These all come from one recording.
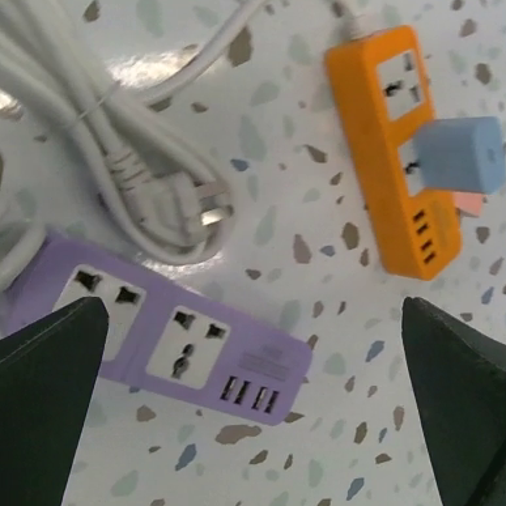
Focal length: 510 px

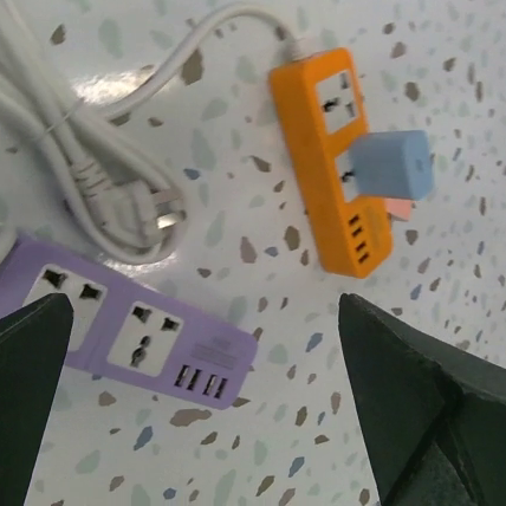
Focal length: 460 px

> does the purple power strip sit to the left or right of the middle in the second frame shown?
left
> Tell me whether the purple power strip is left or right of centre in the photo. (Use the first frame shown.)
left
